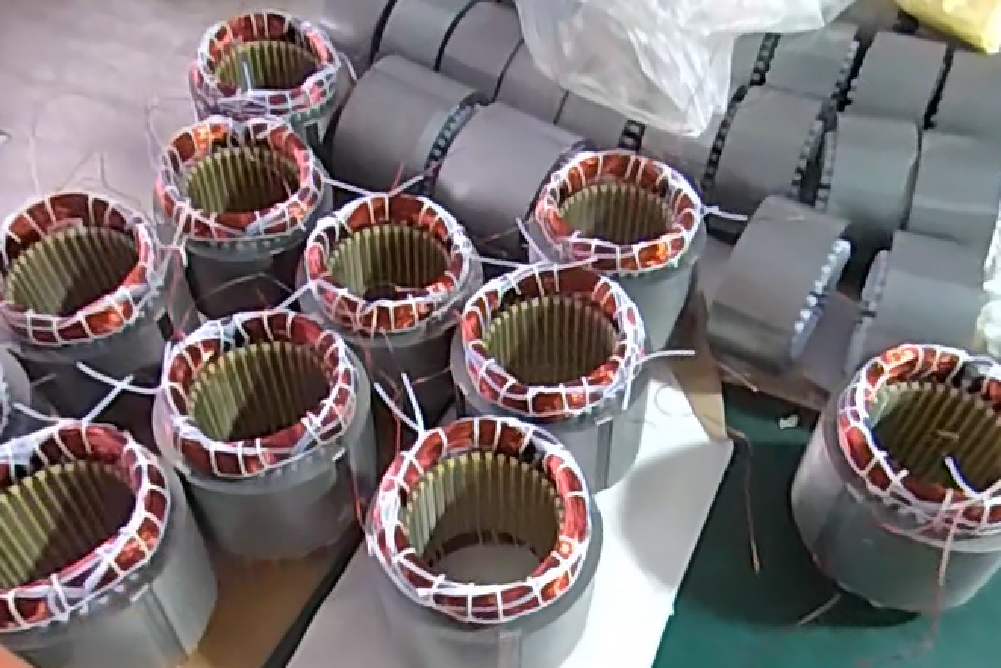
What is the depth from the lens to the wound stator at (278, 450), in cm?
67.2
